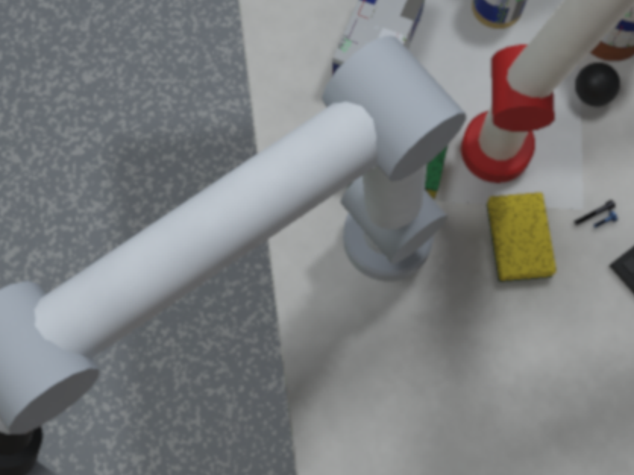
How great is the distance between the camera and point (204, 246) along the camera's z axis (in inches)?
31.45

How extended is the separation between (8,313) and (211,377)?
1153 millimetres

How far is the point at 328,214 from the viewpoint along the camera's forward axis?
1.257m

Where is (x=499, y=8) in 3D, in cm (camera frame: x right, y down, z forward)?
(23.5, -29.4, 128.8)

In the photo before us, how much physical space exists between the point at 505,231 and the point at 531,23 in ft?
1.006

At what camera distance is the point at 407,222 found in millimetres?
1084

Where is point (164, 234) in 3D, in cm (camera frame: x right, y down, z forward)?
(-12.1, -0.2, 80.1)

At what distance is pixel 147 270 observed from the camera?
79.3 centimetres

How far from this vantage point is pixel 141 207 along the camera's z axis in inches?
79.73

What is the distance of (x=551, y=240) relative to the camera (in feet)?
4.013

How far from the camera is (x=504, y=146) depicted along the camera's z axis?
1.202 metres

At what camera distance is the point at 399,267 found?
3.936 feet
